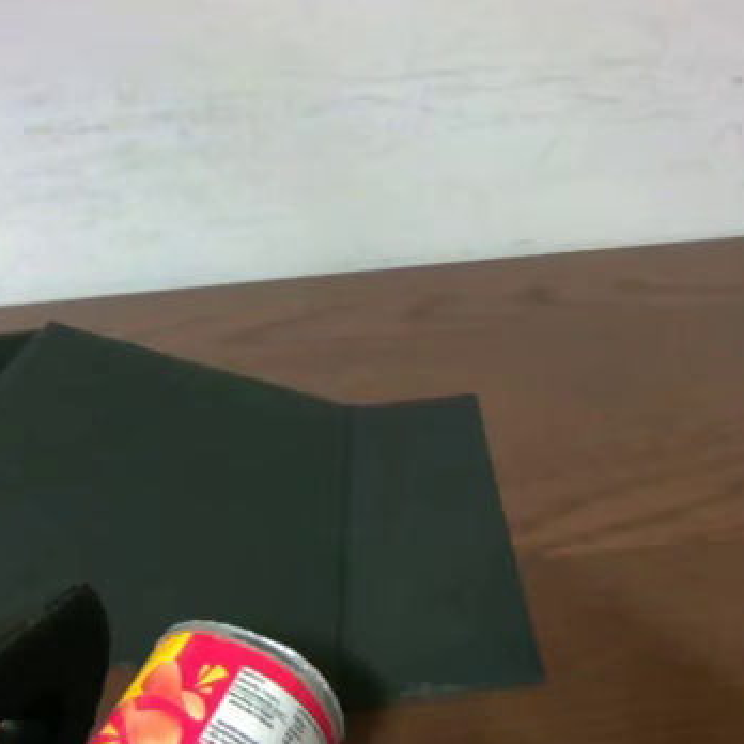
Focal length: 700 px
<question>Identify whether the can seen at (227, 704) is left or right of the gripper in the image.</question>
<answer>I'm going with left.</answer>
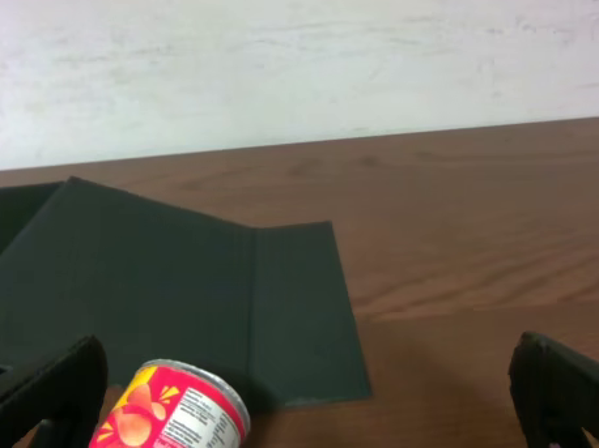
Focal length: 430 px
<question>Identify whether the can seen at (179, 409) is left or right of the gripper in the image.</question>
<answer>I'm going with left.</answer>
